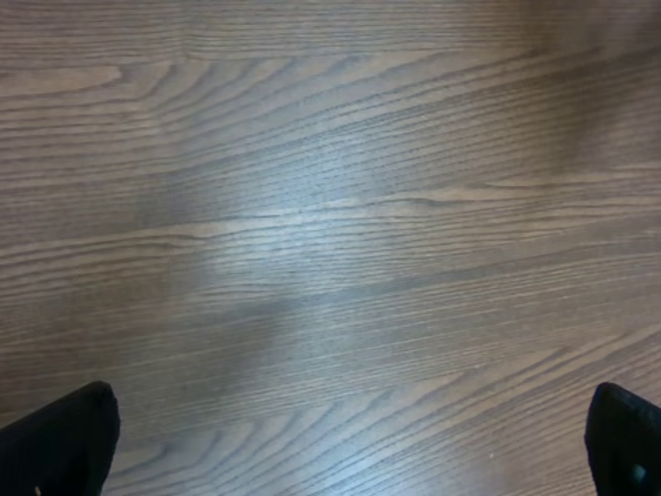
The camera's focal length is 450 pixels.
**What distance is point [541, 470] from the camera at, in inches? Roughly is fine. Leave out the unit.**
16

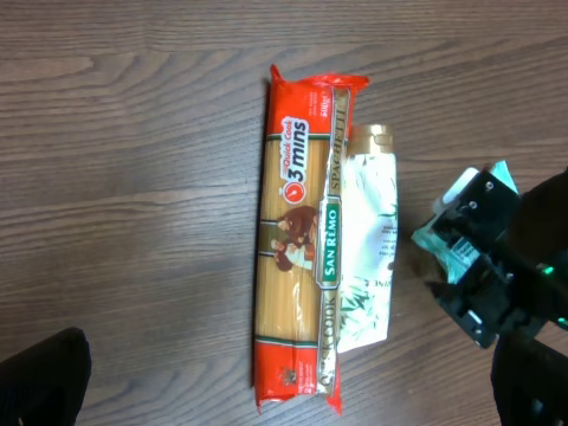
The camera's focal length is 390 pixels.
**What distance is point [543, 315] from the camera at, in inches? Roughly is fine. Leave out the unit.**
11

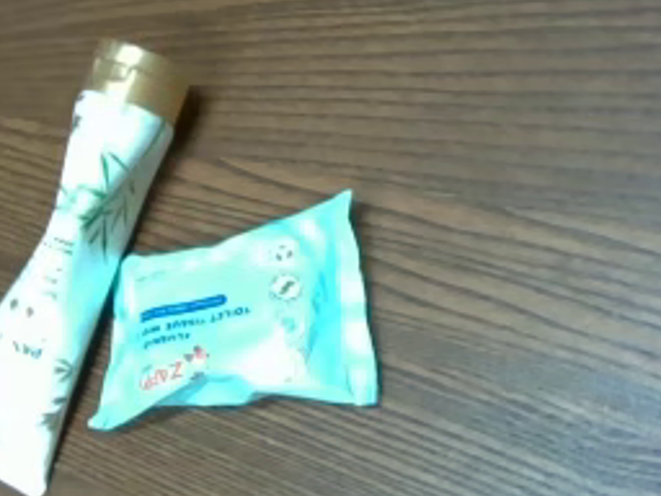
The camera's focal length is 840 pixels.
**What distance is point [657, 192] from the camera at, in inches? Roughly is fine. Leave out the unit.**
13

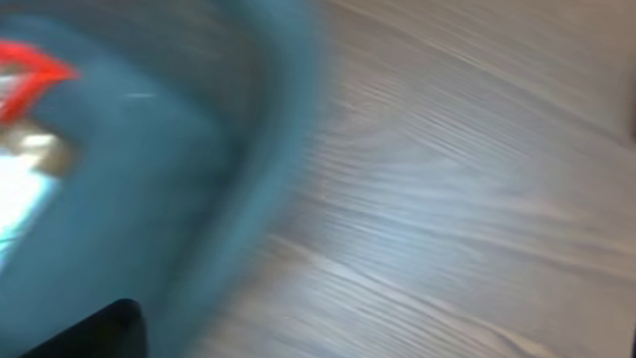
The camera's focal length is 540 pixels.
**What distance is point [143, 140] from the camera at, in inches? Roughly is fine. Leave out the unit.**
17

